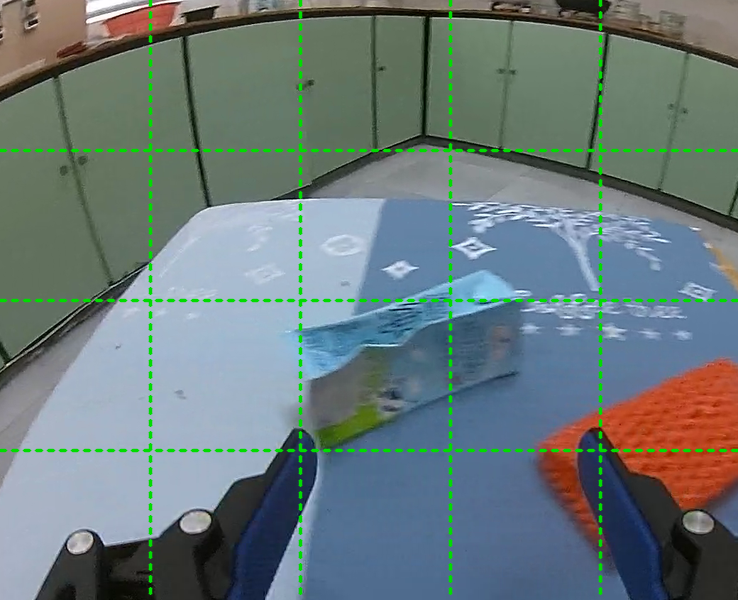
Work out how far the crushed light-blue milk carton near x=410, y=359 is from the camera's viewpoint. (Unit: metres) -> 0.199 meters
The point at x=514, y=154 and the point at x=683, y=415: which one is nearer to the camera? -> The point at x=683, y=415
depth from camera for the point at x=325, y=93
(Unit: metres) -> 1.626 meters
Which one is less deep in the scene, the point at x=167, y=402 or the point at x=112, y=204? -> The point at x=167, y=402
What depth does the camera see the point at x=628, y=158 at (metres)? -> 1.628 meters
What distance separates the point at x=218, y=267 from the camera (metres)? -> 0.334 meters
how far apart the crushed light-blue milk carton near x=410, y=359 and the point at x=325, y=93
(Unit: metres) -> 1.681 meters
